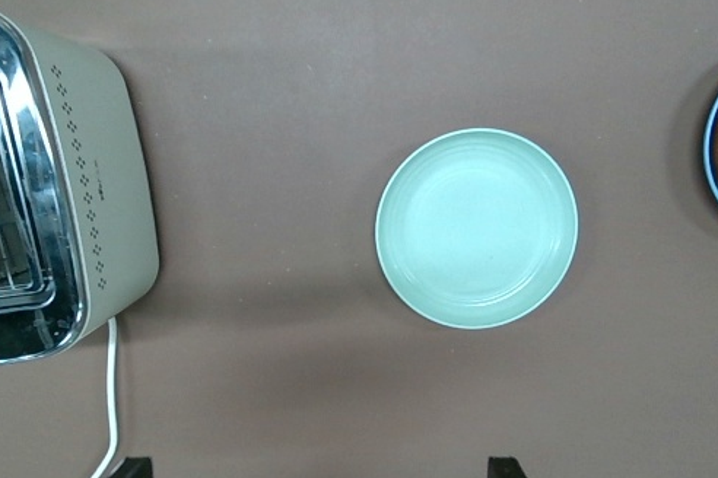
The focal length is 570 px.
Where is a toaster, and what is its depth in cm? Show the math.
Location: (21, 111)
Edge pixels: (22, 25), (22, 360)
Apparent size = 360 - 25 = 335 px
True size: about 23.4 cm
Distance from the camera = focal length * true size / apparent size = 570 * 23.4 / 335 = 39.8 cm
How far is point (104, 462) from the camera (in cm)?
61.2
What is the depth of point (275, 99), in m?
0.551
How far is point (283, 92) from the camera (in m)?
0.550
